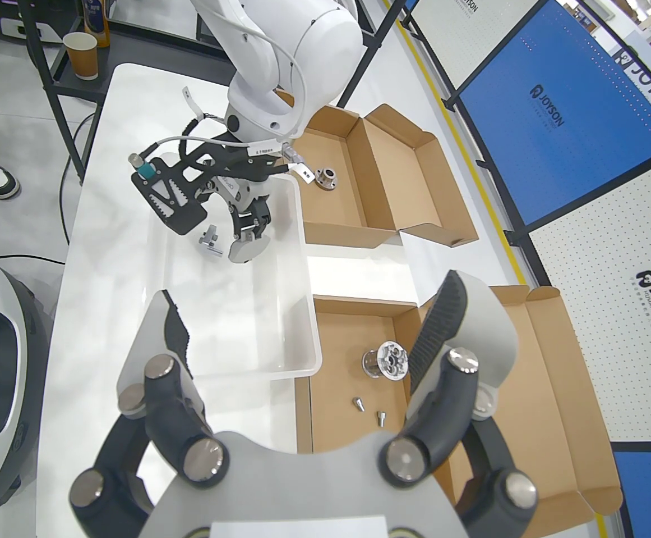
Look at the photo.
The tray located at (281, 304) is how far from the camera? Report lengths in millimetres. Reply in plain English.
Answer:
In camera coordinates, the tray located at (281, 304) has a depth of 419 millimetres.
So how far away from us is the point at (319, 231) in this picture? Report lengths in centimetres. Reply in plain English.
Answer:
The range from the camera to the point at (319, 231) is 46.9 centimetres.
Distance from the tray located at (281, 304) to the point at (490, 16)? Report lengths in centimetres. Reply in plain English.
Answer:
Straight-line distance, the point at (490, 16) to the tray located at (281, 304): 244.7 centimetres.
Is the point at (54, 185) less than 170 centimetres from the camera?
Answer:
yes
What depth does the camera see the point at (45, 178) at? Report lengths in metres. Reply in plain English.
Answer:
From the viewpoint of this photo, the point at (45, 178) is 0.774 metres away.
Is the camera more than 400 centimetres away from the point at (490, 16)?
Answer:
no
